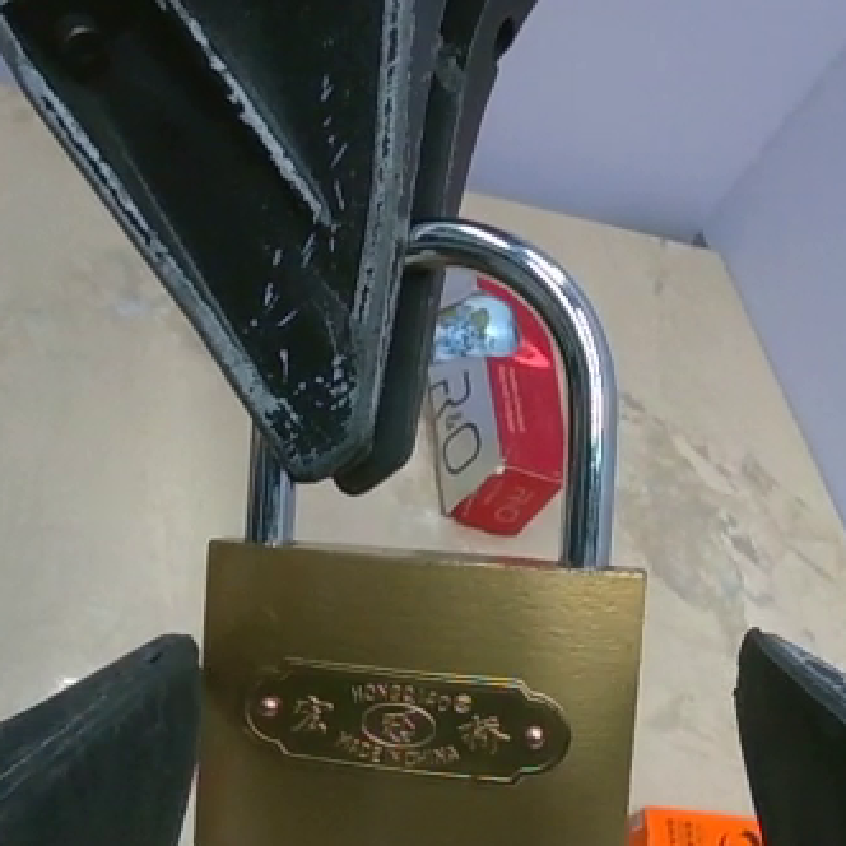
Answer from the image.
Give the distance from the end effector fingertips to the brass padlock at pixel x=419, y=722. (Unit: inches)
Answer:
0.5 inches in a straight line.
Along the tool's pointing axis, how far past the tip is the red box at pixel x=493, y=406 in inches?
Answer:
11.5 inches.
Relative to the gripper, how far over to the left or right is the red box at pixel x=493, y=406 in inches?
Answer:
About 0.4 inches right.
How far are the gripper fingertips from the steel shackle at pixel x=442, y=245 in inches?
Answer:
roughly 2.4 inches
